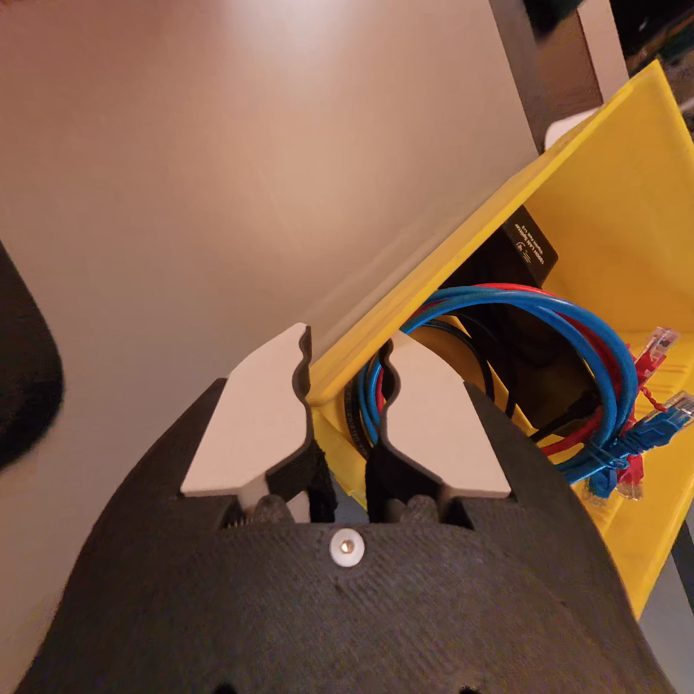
Prompt: What's the camera depth reading for the spot at column 513, row 399, in cm? Round it.
Response: The spot at column 513, row 399 sits about 24 cm away.

Prompt: Which is more close to camera, the spot at column 570, row 407 or the spot at column 412, row 283?
Response: Going with the spot at column 412, row 283.

Prompt: Can you tell how far the spot at column 303, row 64 is from the camera, in cm? Round it.
Response: About 20 cm from the camera.

Prompt: Estimate how far from the lens the spot at column 684, row 369 is. (in cm) Round it.
Response: Looks like 22 cm.

Prompt: How far is the spot at column 560, row 670 from where the picture was taken, in cm? Round it.
Response: Maybe 4 cm.

Prompt: How far back from the lens is the spot at column 307, row 292, in cm? Round it.
Response: 20 cm or so.

Prompt: How far do you reckon the spot at column 412, row 283 is from the spot at column 307, row 292, in cm? Round it.
Response: roughly 8 cm

Prompt: Kindly provide the distance between the spot at column 684, row 369 and the spot at column 303, row 64. (in cm) Round it.
Response: My estimate is 36 cm.

